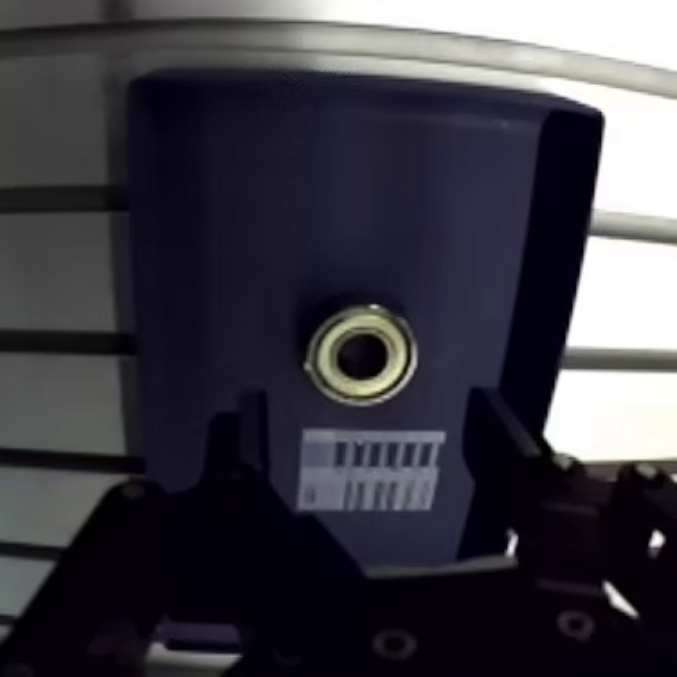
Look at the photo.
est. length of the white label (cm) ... 5.1
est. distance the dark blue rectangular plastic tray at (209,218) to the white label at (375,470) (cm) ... 10.7
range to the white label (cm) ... 24.1
